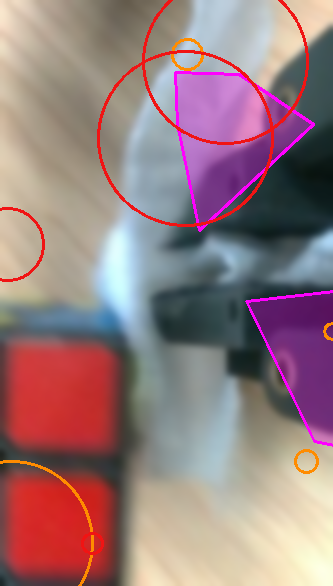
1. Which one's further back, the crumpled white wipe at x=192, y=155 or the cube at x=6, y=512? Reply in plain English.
That would be the crumpled white wipe.
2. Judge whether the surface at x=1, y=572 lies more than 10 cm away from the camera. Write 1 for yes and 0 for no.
0
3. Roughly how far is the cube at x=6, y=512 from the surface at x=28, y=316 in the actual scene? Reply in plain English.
It comes to 2.8 cm.
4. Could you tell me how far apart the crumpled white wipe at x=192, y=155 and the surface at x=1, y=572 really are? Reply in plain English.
About 7.9 cm apart.
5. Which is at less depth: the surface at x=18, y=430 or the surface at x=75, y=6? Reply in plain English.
Looks like the surface at x=18, y=430.
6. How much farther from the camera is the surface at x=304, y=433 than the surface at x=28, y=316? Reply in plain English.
By about 5.0 cm.
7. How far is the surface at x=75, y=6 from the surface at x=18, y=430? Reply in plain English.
Close to 15.1 cm.
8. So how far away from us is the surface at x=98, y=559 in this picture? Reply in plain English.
Maybe 7.5 cm.
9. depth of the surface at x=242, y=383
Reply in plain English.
Looks like 14.1 cm.
